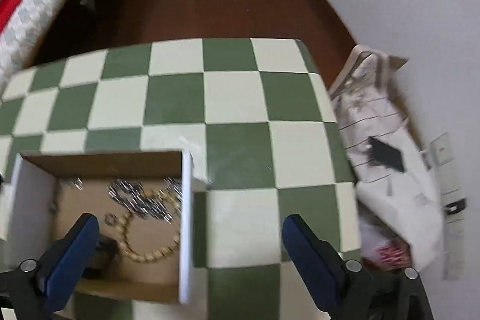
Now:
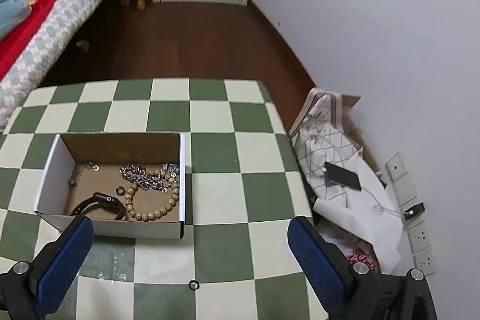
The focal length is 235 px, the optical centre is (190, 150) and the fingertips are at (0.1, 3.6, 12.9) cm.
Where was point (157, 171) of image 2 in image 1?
[158, 190]
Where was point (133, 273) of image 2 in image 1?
out of view
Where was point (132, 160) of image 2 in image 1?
[124, 174]
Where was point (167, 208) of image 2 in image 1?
[171, 248]
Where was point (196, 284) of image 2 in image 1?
out of view
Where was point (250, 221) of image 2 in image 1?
[283, 260]
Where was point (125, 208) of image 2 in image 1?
[116, 247]
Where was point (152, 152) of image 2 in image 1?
[149, 168]
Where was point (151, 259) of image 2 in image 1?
[154, 306]
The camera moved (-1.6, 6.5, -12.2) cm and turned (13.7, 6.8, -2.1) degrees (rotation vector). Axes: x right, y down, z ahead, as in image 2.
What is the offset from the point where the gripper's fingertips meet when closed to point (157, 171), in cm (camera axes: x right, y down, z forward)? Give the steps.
Match in image 1: (158, 190)
Lens distortion: small
Corrected for the turn = (158, 190) rotated by (-13.7, -6.8, 2.1) degrees = (123, 252)
Disparity in y = 252 - 171 = 81 px
Pixels from centre = 252 - 150 = 102 px
Depth = (focal length * move down - pixels from centre * move ahead) / disparity = (235 * 6.5 - 102 * (-12.2)) / 81 = (1527.5 - (-1244.4)) / 81 = 2771.9 / 81 = 34.2 cm
Right of the camera = (x - centre x) * depth / focal length = (157 - 190) * 34.2 / 235 = -4.8 cm
Down from the camera = (y - centre y) * depth / focal length = (171 - 150) * 34.2 / 235 = 3.1 cm
Offset = (right, down, depth) - fingertips = (-4.8, 3.1, 34.2) - (0.1, 3.6, 12.9) = (-4.9, -0.5, 21.3) cm
Would the fingertips close on that exact spot? no
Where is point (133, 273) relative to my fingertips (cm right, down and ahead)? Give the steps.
Match in image 1: out of view, so can't triangulate
Depth by eye ≈ 26.0 cm
Right of the camera ≈ -7.1 cm
Down from the camera ≈ 15.4 cm
Offset = (right, down, depth) - fingertips = (-7.1, 15.4, 26.0) - (0.1, 3.6, 12.9) = (-7.2, 11.8, 13.1) cm
Would the fingertips close on that exact spot? no
